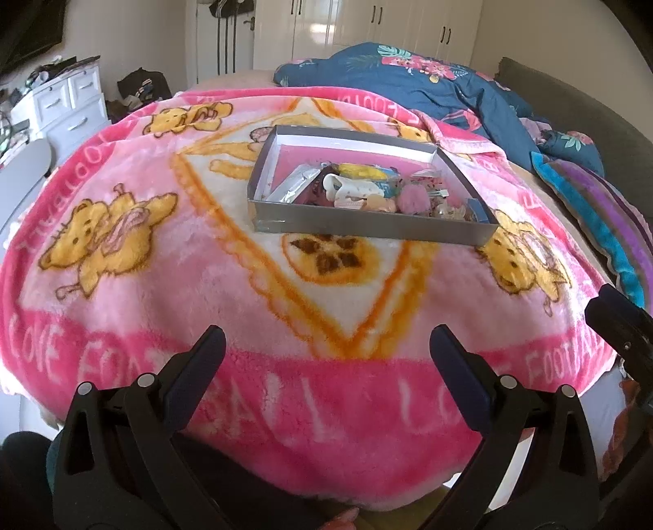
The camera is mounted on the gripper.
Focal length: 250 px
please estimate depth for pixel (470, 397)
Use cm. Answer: 6.8
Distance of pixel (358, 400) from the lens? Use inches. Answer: 6.1
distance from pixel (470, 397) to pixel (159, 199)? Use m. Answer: 0.366
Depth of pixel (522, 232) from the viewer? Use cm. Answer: 31.9
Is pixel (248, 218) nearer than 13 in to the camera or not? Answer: yes
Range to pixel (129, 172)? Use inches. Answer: 11.9
